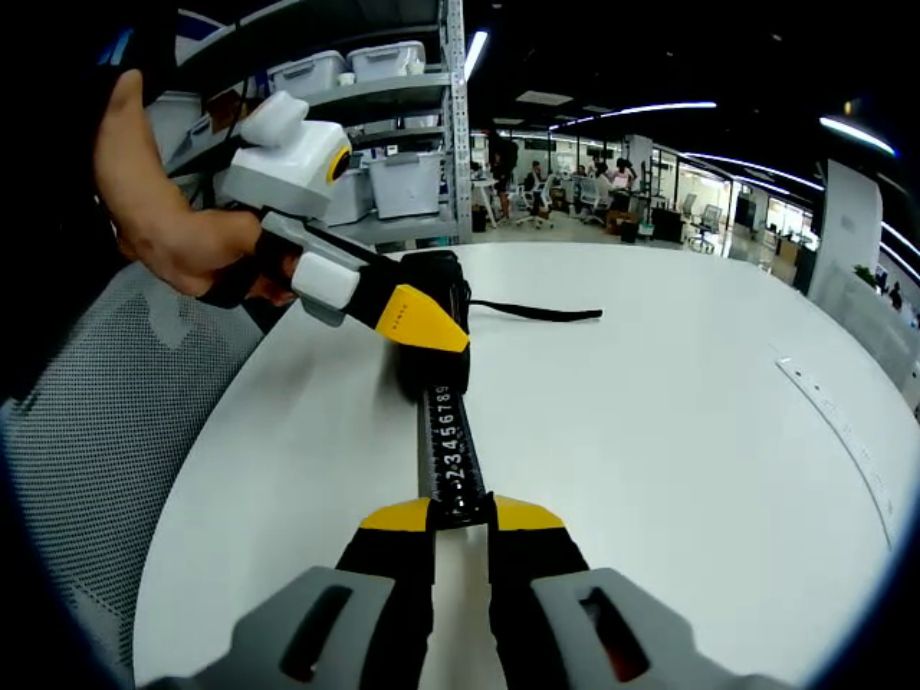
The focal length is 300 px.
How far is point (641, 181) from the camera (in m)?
3.838
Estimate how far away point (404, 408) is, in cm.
19.9
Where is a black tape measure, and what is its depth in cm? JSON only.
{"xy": [449, 459], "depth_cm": 13.3}
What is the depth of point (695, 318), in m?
0.292
